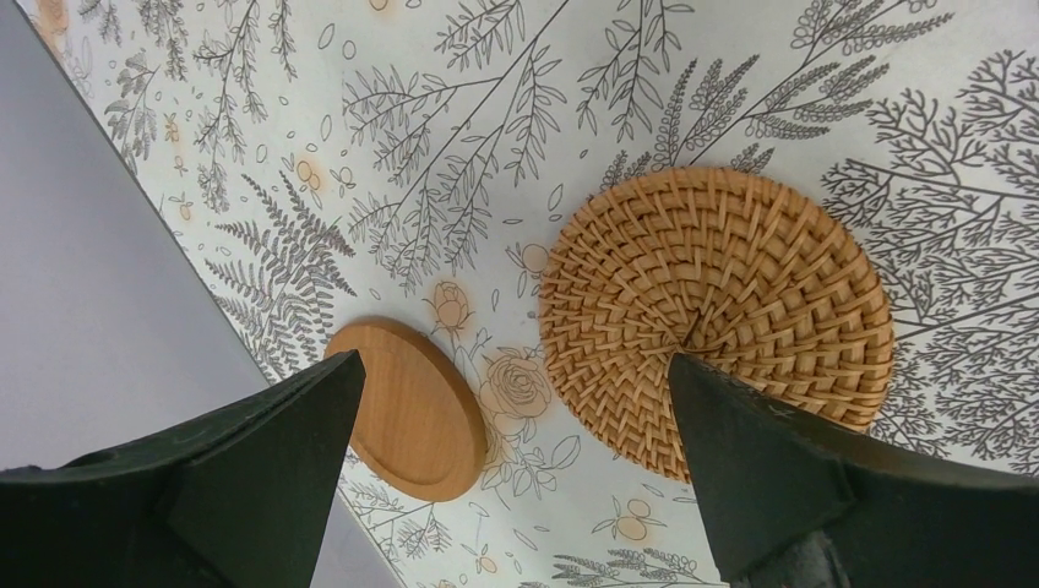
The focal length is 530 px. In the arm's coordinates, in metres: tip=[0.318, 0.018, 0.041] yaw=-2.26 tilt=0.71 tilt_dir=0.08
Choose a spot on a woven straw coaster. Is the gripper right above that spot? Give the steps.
Woven straw coaster: at (708, 268)
Spot straight below the gripper: (557, 331)
Gap right in the image ≈ 0.045 m
Gap up in the image ≈ 0.029 m
Image right, in the arm's axes = (cos(yaw), sin(yaw)) = (cos(-2.26), sin(-2.26)) = (-0.636, -0.772)
Image up, in the arm's axes = (-sin(yaw), cos(yaw)) = (0.772, -0.636)
Move = gap right × image right + gap up × image up = 0.045 × (-0.636, -0.772) + 0.029 × (0.772, -0.636) = (-0.006, -0.053) m
Goal = tip + move = (0.318, 0.018) + (-0.006, -0.053) = (0.312, -0.035) m
Length of the move = √((-0.006)² + (-0.053)²) = 0.053 m
Lined up (within 0.02 m)? 0.053 ≥ 0.02, so no
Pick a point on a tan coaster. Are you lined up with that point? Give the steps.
Tan coaster: at (420, 437)
Spot straight below the gripper: (557, 331)
Gap right in the image ≈ -0.064 m
Gap up in the image ≈ -0.068 m
Image right, in the arm's axes = (cos(yaw), sin(yaw)) = (cos(-2.26), sin(-2.26)) = (-0.636, -0.772)
Image up, in the arm's axes = (-sin(yaw), cos(yaw)) = (0.772, -0.636)
Move = gap right × image right + gap up × image up = -0.064 × (-0.636, -0.772) + (-0.068) × (0.772, -0.636) = (-0.012, 0.093) m
Goal = tip + move = (0.318, 0.018) + (-0.012, 0.093) = (0.306, 0.111) m
Length of the move = √((-0.012)² + 0.093²) = 0.094 m
Lined up (within 0.02 m)? 0.094 ≥ 0.02, so no
